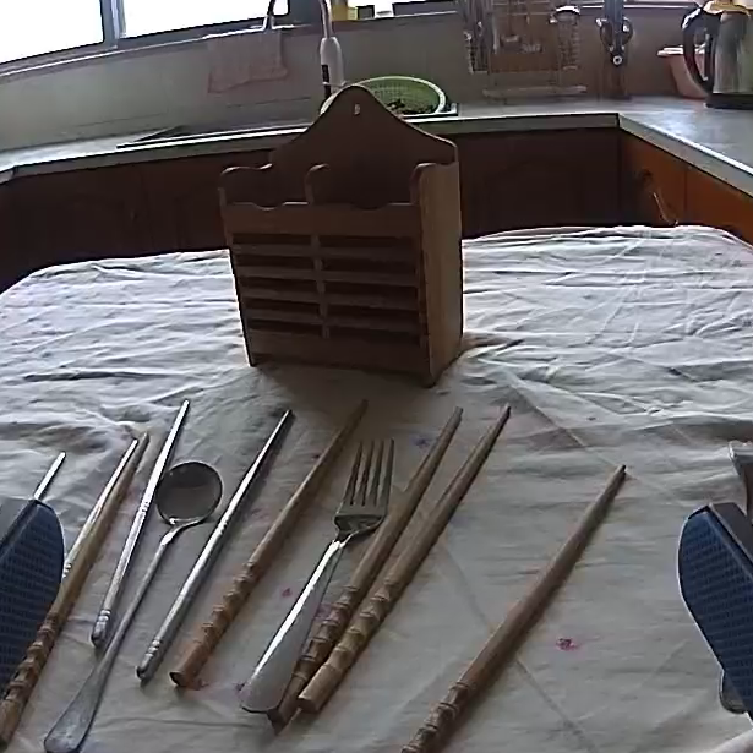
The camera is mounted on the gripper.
**Along the viewing direction, how far away is the kettle?
Options: 2.71 m | 1.50 m**
1.50 m

**Let's figure out how wide the wooden slatted utensil holder is.
Options: 0.16 m | 0.08 m**
0.16 m

**Distance between the kettle located at (x=726, y=52) and the cloth-covered table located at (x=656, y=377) please
Options: 0.82 m | 1.35 m**
1.35 m

**For my depth test, please say which of the spoon and the cloth-covered table is the farther object.
Options: the spoon | the cloth-covered table**
the cloth-covered table

**What's the length of the vector from the spoon located at (x=187, y=489) to the fork located at (x=358, y=505)?
Options: 0.08 m | 0.18 m**
0.08 m

